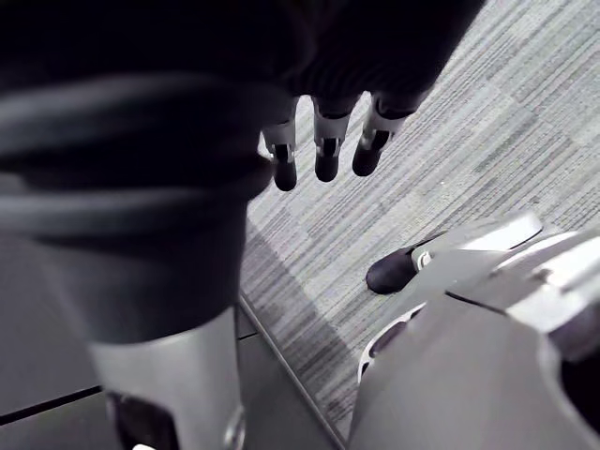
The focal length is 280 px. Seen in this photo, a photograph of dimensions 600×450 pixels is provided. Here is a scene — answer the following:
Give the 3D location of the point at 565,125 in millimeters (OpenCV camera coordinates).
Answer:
(496, -199, 511)

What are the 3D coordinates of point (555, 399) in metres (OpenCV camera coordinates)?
(0.065, 0.040, 0.069)

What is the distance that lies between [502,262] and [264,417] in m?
0.239

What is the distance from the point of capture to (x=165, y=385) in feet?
0.237

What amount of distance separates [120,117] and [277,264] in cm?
63.8

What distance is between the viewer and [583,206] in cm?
48.7

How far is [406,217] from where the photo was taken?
58.8cm

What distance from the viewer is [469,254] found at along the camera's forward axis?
262mm

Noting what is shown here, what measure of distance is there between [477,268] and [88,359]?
27.6cm

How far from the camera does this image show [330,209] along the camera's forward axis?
646 millimetres

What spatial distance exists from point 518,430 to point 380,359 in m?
0.070

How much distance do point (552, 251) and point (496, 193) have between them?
504 millimetres

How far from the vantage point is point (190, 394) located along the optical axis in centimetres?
7.6

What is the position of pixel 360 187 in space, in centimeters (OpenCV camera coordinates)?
(15.1, -10.4, 62.9)

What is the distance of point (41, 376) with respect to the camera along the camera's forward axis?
0.160 meters

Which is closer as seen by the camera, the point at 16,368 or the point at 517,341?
the point at 517,341

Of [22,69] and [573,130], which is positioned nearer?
[22,69]

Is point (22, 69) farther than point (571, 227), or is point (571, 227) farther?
point (571, 227)

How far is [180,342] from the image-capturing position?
6.9 centimetres

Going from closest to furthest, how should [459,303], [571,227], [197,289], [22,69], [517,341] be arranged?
1. [22,69]
2. [197,289]
3. [517,341]
4. [459,303]
5. [571,227]

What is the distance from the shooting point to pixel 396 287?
0.552 metres

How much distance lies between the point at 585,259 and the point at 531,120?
0.589 meters

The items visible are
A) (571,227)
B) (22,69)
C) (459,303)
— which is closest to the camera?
(22,69)
